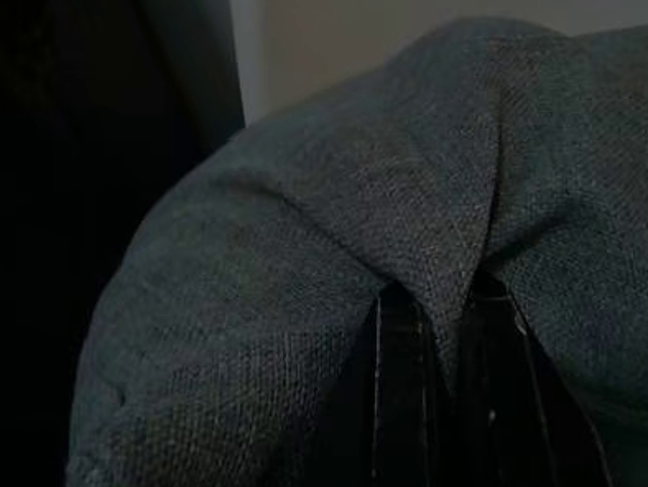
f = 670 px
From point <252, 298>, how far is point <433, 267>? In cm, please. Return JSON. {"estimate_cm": 2.9}
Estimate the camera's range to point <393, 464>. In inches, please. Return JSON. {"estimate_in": 2.9}
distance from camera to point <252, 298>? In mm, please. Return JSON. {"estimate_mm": 106}
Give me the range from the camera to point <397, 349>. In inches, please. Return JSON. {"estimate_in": 3.4}
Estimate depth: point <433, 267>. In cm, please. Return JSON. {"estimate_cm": 9.8}
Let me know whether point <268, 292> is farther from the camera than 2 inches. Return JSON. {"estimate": true}
